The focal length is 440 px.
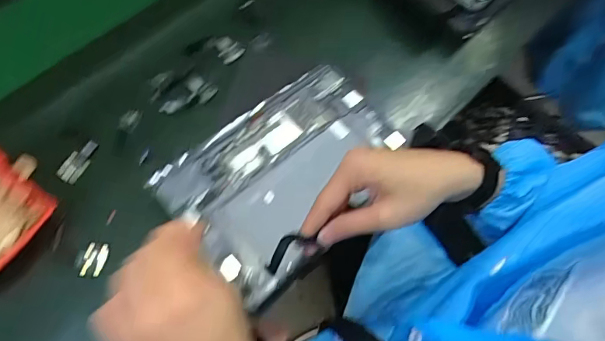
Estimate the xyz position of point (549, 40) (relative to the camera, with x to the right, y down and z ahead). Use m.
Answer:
(0.435, -0.229, 0.774)

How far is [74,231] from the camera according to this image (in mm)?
493

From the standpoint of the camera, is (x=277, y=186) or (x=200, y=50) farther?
(x=200, y=50)

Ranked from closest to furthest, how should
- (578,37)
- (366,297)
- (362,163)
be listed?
(362,163) < (366,297) < (578,37)

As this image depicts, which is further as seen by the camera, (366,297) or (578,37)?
(578,37)

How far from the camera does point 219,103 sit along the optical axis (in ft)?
1.81

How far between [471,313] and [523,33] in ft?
1.42

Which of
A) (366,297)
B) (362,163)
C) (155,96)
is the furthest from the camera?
(366,297)

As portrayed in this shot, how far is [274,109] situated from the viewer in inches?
19.61

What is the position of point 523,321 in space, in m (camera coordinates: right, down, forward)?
(0.136, 0.093, 0.271)

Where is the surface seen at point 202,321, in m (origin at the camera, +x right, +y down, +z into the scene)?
(-0.069, 0.104, 0.302)

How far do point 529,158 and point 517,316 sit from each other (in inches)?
6.78

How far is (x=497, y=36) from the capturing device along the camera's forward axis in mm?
569

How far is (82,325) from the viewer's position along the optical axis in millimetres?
481

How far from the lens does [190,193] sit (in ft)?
1.51

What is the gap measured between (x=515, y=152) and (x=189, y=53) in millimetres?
386

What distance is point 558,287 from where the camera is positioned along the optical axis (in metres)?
0.27

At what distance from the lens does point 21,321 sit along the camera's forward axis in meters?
0.44

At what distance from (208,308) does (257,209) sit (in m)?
0.17

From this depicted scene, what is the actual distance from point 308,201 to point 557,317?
0.27 metres

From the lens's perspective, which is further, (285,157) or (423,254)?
(423,254)

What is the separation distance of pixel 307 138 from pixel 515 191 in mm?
216

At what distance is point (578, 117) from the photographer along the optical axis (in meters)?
0.80
